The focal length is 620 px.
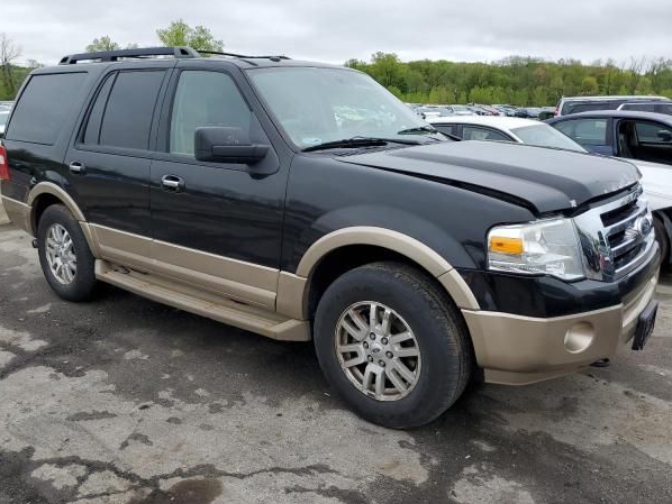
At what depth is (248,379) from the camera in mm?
3855

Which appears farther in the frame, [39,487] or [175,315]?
[175,315]

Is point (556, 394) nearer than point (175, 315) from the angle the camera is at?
Yes

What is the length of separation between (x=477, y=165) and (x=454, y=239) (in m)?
0.57

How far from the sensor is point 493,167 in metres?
3.16

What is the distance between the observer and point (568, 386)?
147 inches

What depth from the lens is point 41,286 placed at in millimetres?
5759

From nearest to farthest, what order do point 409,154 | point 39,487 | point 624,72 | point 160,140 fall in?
point 39,487 → point 409,154 → point 160,140 → point 624,72

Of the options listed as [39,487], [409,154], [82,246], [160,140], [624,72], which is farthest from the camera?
[624,72]

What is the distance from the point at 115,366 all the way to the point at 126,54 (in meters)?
2.40

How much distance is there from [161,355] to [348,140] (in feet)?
6.39

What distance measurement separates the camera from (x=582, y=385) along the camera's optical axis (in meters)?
3.75

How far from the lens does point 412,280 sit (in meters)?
3.01

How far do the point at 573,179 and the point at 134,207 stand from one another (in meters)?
2.81

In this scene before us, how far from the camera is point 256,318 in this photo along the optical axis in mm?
3700

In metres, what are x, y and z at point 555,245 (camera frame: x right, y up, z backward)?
(0.97, 0.03, -2.75)

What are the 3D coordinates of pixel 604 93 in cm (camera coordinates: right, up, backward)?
(2571, 1520, -5943)

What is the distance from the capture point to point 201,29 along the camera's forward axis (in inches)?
1753

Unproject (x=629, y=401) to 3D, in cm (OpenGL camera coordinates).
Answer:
(169, -86, -357)

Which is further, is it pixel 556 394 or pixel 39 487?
pixel 556 394

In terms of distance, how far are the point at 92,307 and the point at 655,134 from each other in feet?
21.7

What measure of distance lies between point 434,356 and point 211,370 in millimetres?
1661

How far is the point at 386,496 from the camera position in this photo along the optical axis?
271cm
